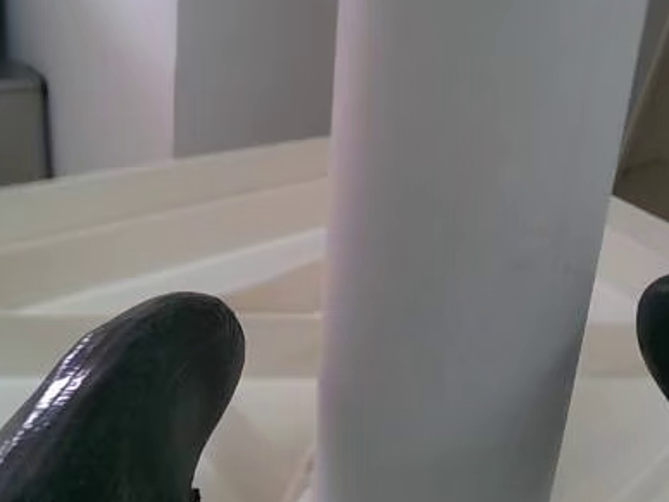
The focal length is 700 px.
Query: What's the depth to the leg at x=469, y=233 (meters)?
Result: 0.080
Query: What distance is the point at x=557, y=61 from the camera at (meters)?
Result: 0.074
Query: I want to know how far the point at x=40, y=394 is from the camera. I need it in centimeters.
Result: 7.2
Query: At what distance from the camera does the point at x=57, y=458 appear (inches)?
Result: 2.5
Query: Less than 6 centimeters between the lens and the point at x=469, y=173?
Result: Nope.
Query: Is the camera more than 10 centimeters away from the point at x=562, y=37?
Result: Nope.
